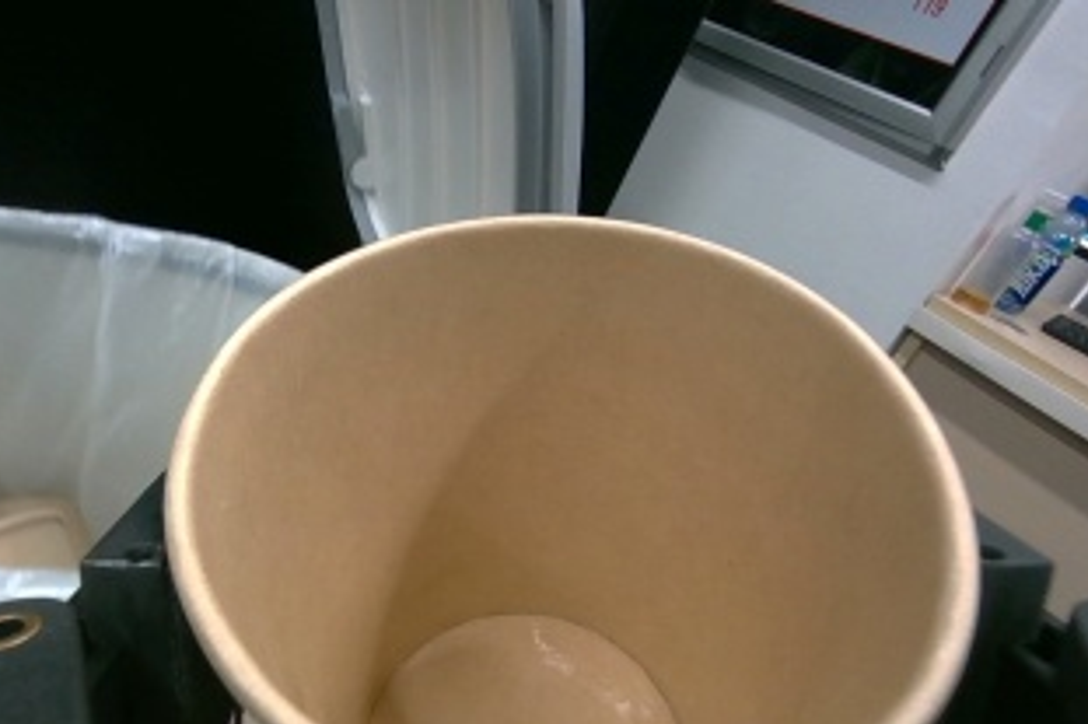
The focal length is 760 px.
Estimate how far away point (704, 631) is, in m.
0.12
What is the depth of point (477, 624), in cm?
16.3
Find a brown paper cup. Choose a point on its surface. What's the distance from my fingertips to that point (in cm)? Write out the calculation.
Where the fingertips would meet: at (520, 463), depth ≈ 11.2 cm
Brown paper cup: at (578, 526), depth ≈ 14.0 cm
Forward = object depth − fingertip depth = 14.0 − 11.2 = 2.8 cm
Right of the fingertips ≈ 1.3 cm
Down from the fingertips ≈ 1.3 cm
Distance = √(forward² + right² + down²) = √(2.8² + 1.3² + 1.3²) = 3.3 cm
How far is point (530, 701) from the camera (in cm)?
14.5
